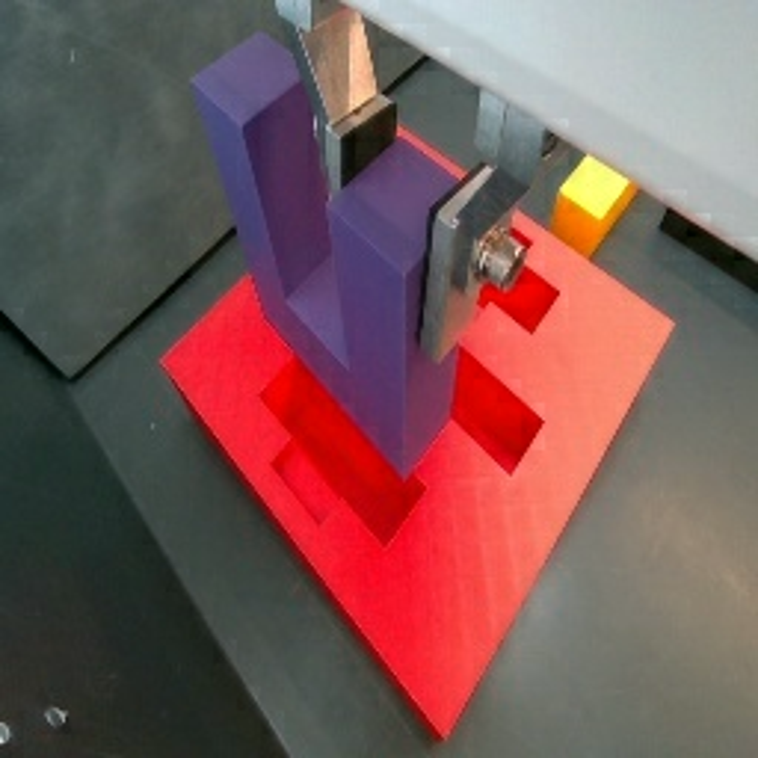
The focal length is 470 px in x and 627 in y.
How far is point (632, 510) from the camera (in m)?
0.29
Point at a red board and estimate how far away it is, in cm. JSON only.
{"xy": [433, 569], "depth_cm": 23.3}
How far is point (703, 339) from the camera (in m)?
0.34
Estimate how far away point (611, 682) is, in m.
0.25
